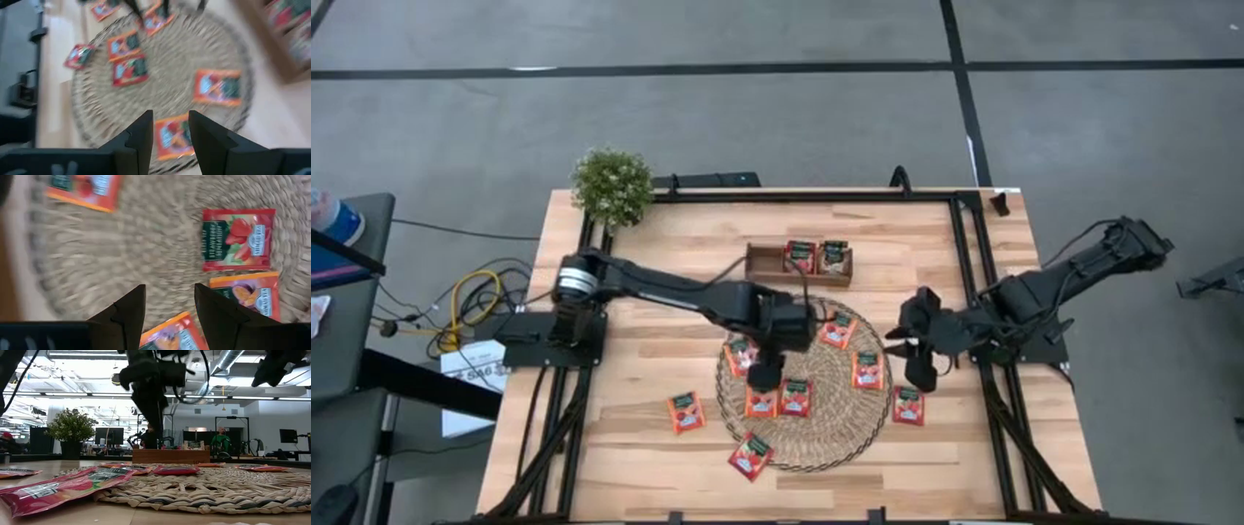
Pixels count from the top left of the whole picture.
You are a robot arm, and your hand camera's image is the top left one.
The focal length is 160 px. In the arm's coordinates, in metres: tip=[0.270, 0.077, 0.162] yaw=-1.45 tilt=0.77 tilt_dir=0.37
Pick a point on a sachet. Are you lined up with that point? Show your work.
Sachet: at (172, 138)
Going straight down, the gripper lands at: (185, 136)
Gap right in the image: about -0.019 m
Gap up in the image: about -0.003 m
Image right, in the arm's axes = (cos(yaw), sin(yaw)) = (cos(-1.45), sin(-1.45)) = (0.121, -0.993)
Image up, in the arm's axes = (-sin(yaw), cos(yaw)) = (0.993, 0.121)
Move = gap right * image right + gap up * image up = -0.019 * (0.121, -0.993) + (-0.003) * (0.993, 0.121) = (-0.005, 0.019) m
Target = tip + move = (0.270, 0.077) + (-0.005, 0.019) = (0.265, 0.096) m
Length of the move = sqrt((-0.005)^2 + 0.019^2) = 0.01965 m
Lined up (within 0.02 m)? 0.01965 < 0.02, so yes
